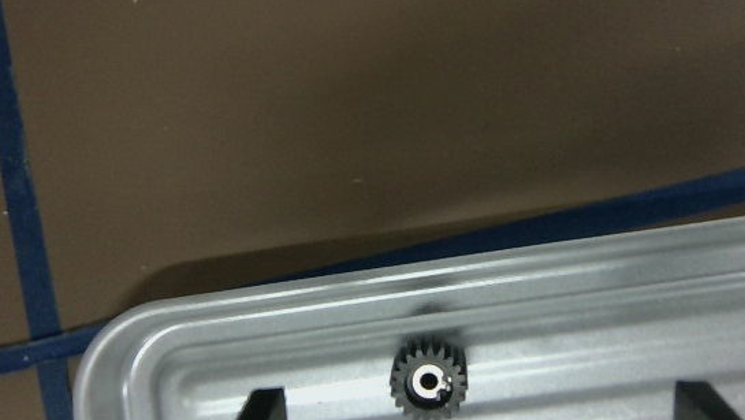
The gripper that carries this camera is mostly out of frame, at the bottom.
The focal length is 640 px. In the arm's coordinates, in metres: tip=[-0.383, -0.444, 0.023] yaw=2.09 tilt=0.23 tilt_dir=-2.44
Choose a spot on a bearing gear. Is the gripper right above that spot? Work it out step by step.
Bearing gear: at (428, 376)
Where the gripper would land: (474, 379)
Error right in the image ≈ -0.013 m
Error up in the image ≈ 0.001 m
Image right, in the arm's axes = (cos(yaw), sin(yaw)) = (cos(2.09), sin(2.09)) = (-0.496, 0.868)
Image up, in the arm's axes = (-sin(yaw), cos(yaw)) = (-0.868, -0.496)
Move = error right × image right + error up × image up = -0.013 × (-0.496, 0.868) + 0.001 × (-0.868, -0.496) = (0.006, -0.012) m
Goal = tip + move = (-0.383, -0.444) + (0.006, -0.012) = (-0.377, -0.456) m
Distance to move = √(0.006² + (-0.012)²) = 0.013 m
Lined up (within 0.02 m)? 0.013 < 0.02, so yes
